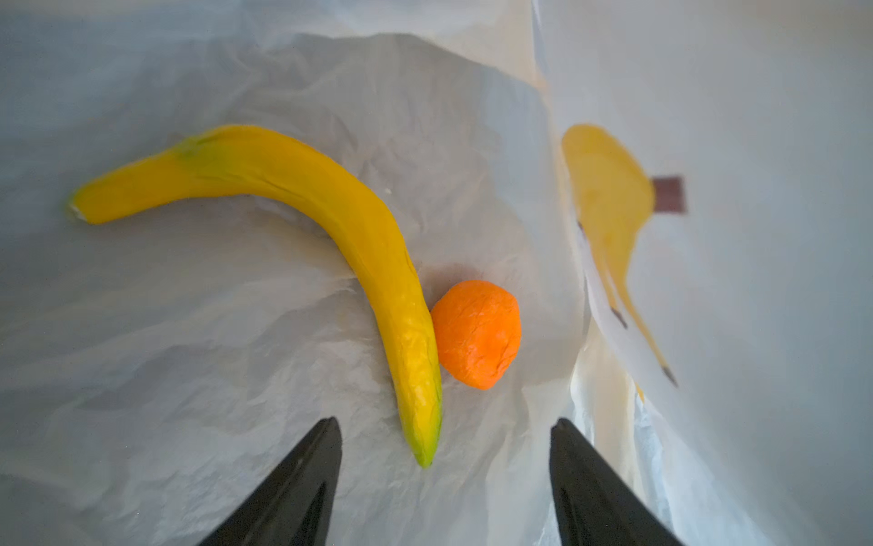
To get the long banana centred in the shot as soon as possible, should the camera turn left or right?
=> Left.
If the photo is flipped horizontally, on which side of the long banana would the small round orange fruit @ 477,319 appear: right or left?
=> Left.
Viewing this photo on a small screen that starts at the top and scrolls down, which of the long banana or the small round orange fruit @ 477,319 comes into view first?
=> The long banana.
